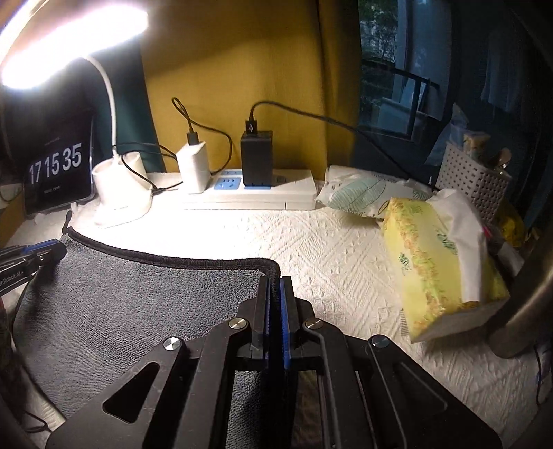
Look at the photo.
At which pixel can you see a grey towel, and how far away, in centimeters? (Use skip if it's out of view.) (145,289), 16.8 centimetres
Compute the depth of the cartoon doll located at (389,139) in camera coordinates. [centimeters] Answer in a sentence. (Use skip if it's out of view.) skip
